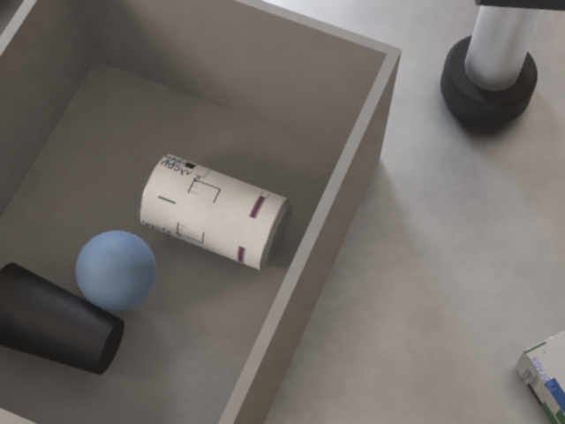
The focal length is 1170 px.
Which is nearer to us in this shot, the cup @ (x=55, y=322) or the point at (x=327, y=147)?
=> The cup @ (x=55, y=322)
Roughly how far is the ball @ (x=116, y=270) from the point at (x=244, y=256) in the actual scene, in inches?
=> 4.5 inches
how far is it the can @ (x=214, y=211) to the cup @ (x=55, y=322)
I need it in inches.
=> 6.3 inches
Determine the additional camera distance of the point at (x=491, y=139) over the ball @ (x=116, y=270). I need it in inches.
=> 6.6 inches
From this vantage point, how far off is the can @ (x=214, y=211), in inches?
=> 38.7 inches
